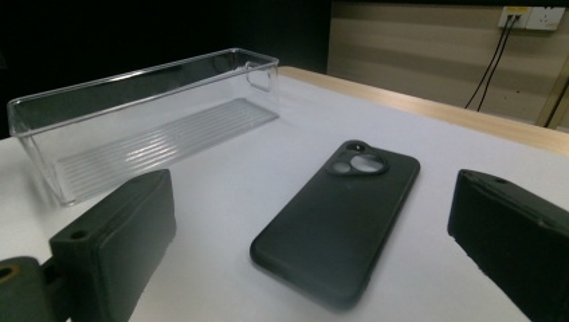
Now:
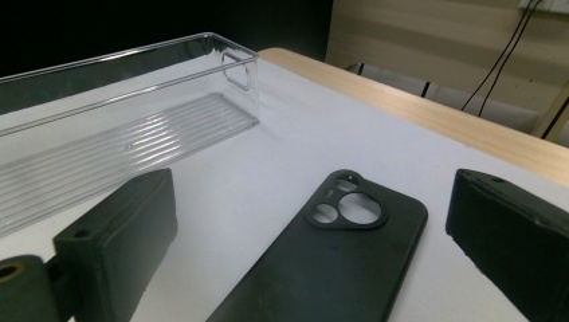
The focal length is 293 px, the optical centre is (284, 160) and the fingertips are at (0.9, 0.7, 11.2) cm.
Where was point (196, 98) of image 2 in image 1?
[224, 102]
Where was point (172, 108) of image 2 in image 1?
[205, 110]
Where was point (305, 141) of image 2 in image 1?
[319, 127]
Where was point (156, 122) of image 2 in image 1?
[193, 120]
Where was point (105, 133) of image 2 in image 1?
[154, 129]
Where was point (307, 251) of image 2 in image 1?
[329, 189]
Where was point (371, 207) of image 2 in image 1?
[375, 162]
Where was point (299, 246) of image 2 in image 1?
[323, 186]
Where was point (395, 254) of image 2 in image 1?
[395, 189]
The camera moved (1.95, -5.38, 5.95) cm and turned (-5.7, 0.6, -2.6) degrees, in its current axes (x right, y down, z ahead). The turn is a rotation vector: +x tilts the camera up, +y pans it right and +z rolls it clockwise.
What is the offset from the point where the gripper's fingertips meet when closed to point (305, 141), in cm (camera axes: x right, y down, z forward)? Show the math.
In image 1: (319, 127)
Lens distortion: small
Without the rotation = (319, 127) rotated by (5.7, -0.6, 2.6) degrees = (319, 99)
Disparity in y = 99 - 141 = -42 px
Pixels from centre = 99 - 160 = -61 px
Depth = (focal length × move down - pixels from centre × move ahead) / disparity = (293 × (-5.38) - (-61) × 5.95) / (-42) = (-1576.34 - (-362.95)) / (-42) = -1213.39 / (-42) = 28.9 cm
Right of the camera = (x - centre x) × depth / focal length = (305 - 284) × 28.9 / 293 = 2.1 cm
Down from the camera = (y - centre y) × depth / focal length = (141 - 160) × 28.9 / 293 = -1.9 cm
From the fingertips = (right, down, depth) - fingertips = (2.1, -1.9, 28.9) - (0.9, 0.7, 11.2) = (1.2, -2.6, 17.7) cm
Would the fingertips close on that exact spot? no
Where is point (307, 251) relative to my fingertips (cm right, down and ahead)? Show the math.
In image 1: (329, 189)
Lens distortion: small
Without the rotation = (329, 189) rotated by (5.7, -0.6, 2.6) degrees = (325, 162)
Disparity in y = 162 - 251 = -89 px
Pixels from centre = 162 - 160 = 2 px
Depth = (focal length × move down - pixels from centre × move ahead) / disparity = (293 × (-5.38) - 2 × 5.95) / (-89) = (-1576.34 - 11.9) / (-89) = -1588.24 / (-89) = 17.8 cm
Right of the camera = (x - centre x) × depth / focal length = (307 - 284) × 17.8 / 293 = 1.4 cm
Down from the camera = (y - centre y) × depth / focal length = (251 - 160) × 17.8 / 293 = 5.5 cm
From the fingertips = (right, down, depth) - fingertips = (1.4, 5.5, 17.8) - (0.9, 0.7, 11.2) = (0.5, 4.8, 6.6) cm
Would the fingertips close on that exact spot? no
